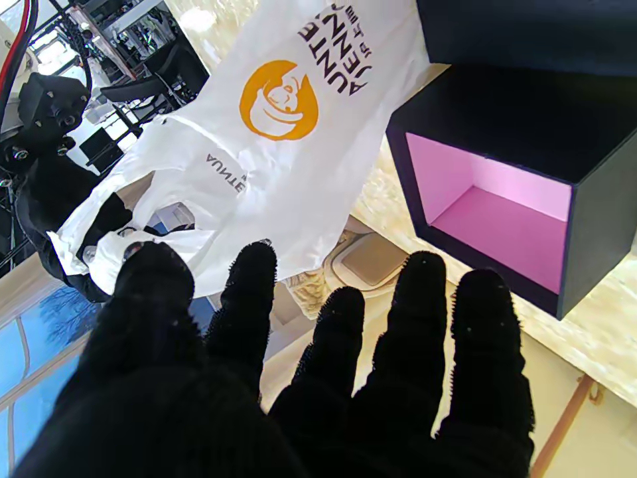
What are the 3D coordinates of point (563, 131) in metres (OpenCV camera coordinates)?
(0.119, -0.052, 0.192)

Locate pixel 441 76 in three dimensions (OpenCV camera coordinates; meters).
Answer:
(0.085, -0.114, 0.266)

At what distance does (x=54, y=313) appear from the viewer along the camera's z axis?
818 mm

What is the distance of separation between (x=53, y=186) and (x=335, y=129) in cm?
23.5

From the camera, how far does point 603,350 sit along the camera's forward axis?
38.3cm

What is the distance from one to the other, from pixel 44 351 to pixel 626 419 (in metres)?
1.002

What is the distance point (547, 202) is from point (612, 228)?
3.21 inches

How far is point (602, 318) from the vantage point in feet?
1.153

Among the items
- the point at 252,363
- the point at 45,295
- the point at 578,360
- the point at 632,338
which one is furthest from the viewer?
the point at 45,295

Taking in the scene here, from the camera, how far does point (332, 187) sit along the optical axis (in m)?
0.259

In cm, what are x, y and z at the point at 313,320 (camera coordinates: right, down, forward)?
(-1.0, 13.3, 58.8)

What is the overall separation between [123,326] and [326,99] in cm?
20.9

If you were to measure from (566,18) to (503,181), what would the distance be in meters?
0.159

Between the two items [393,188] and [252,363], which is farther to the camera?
[393,188]

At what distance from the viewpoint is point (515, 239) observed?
12.10 inches

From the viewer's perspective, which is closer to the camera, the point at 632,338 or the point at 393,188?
the point at 632,338

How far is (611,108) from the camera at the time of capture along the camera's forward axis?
19.1 cm

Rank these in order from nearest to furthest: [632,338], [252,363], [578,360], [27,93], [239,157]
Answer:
[252,363] < [239,157] < [27,93] < [632,338] < [578,360]

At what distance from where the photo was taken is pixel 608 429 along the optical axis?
438mm

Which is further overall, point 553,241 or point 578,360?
point 578,360

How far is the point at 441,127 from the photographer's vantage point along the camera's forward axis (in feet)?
0.754

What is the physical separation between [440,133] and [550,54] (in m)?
0.061

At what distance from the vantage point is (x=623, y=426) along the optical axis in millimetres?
435
